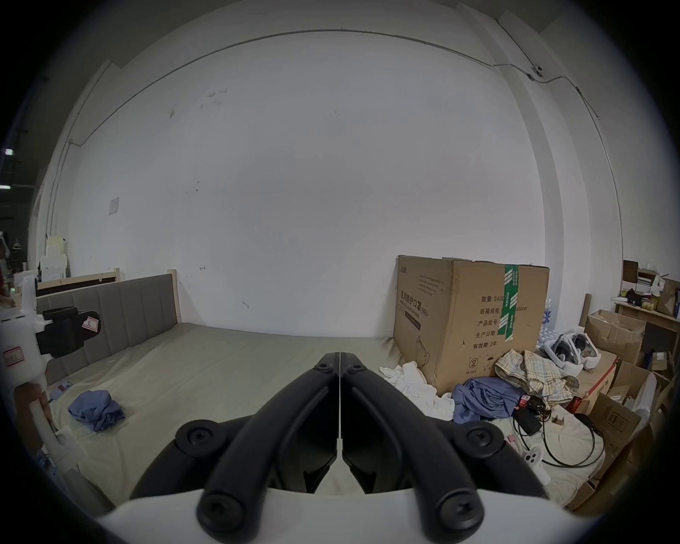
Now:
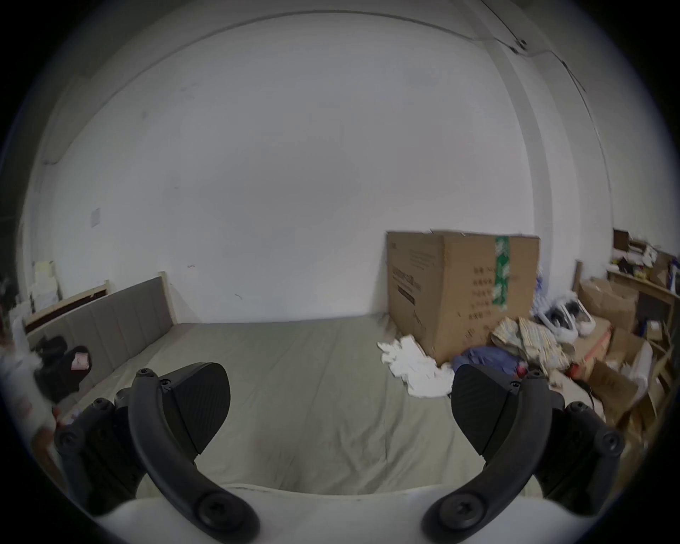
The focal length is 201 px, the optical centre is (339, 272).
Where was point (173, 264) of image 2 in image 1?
[184, 263]
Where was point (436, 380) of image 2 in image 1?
[435, 409]
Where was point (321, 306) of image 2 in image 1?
[326, 324]
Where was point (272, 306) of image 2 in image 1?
[277, 318]
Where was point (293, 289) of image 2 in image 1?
[300, 304]
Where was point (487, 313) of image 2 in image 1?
[493, 343]
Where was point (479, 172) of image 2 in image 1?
[493, 202]
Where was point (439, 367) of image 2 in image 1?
[439, 396]
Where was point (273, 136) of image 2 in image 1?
[296, 152]
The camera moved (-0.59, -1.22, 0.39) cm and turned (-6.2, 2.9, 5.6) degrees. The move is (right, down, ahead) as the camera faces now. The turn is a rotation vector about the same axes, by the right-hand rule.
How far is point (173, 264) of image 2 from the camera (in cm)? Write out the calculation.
Same point in image 1: (184, 263)
Lens distortion: too large to triangulate
Estimated depth ≈ 107.6 cm
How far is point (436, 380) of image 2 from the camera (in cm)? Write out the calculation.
Same point in image 1: (435, 409)
Lens distortion: too large to triangulate
Estimated depth ≈ 53.9 cm
